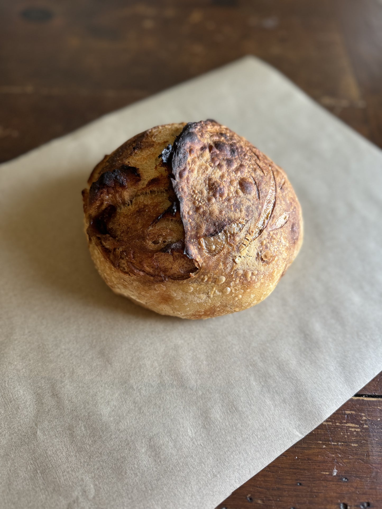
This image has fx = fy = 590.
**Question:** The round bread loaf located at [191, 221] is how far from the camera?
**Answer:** ~526 mm.

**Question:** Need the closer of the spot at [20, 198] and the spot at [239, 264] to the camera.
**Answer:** The spot at [239, 264].

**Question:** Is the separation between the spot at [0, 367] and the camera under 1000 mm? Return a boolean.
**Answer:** True

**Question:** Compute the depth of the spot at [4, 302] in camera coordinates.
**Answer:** ~599 mm.

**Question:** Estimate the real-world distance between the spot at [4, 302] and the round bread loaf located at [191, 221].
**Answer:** ~218 mm.

